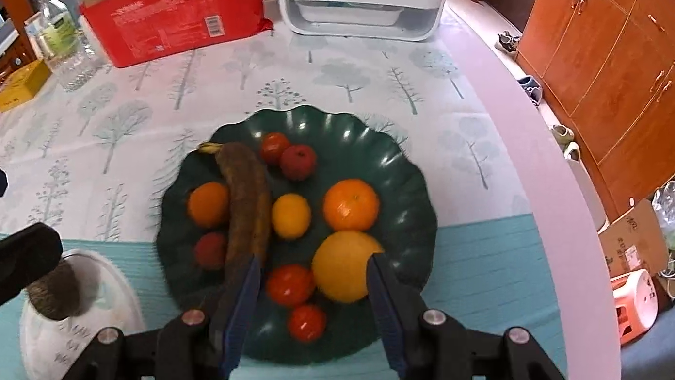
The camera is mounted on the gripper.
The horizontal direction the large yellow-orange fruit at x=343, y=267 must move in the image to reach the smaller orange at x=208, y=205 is left.
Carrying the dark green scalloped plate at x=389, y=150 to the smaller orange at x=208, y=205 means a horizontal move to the left in the frame.
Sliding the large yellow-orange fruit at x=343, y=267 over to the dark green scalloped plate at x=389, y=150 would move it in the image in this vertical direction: up.
